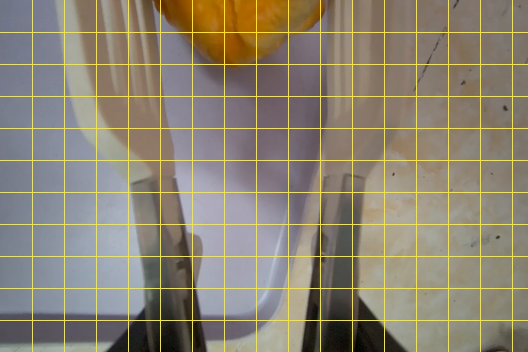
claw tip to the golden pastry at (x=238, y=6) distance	4 in
